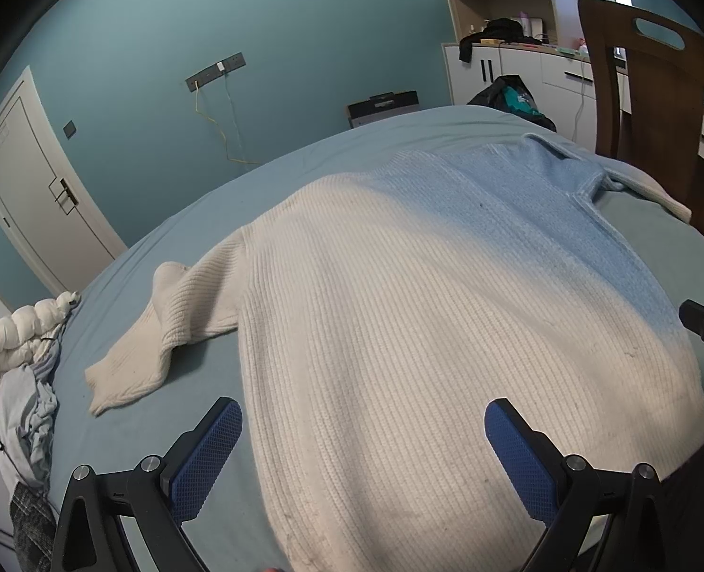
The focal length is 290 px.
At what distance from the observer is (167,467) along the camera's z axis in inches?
2.30

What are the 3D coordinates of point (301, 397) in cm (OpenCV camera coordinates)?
(-4.5, 9.6, 23.7)

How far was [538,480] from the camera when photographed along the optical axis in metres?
0.056

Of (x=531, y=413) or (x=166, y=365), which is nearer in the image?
(x=531, y=413)

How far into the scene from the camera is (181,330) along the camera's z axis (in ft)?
1.015

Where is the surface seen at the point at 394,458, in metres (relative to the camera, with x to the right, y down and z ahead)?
(0.032, 0.128, 0.189)

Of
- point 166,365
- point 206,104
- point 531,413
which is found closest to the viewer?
point 531,413

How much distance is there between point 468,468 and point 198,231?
686 mm

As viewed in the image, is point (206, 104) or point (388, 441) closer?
point (388, 441)

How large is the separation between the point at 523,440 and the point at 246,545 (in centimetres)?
25.9

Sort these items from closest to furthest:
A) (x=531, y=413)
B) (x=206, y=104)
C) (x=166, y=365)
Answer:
(x=531, y=413) < (x=166, y=365) < (x=206, y=104)

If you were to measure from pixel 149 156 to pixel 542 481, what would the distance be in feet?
5.810

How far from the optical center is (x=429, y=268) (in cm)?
29.6

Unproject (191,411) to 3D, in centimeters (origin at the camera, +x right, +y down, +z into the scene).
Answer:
(-19.5, 14.5, 28.7)

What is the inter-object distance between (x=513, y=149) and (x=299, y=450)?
67.9cm

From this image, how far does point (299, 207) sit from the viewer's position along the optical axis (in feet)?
1.427

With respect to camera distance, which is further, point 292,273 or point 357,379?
point 292,273

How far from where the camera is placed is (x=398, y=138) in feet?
2.263

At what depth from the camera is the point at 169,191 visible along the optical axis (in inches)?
53.27

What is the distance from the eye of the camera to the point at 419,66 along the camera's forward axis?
53.17 inches

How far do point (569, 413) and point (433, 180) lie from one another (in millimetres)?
409

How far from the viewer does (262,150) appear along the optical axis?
1.434 metres

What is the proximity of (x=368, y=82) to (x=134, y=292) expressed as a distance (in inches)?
60.37
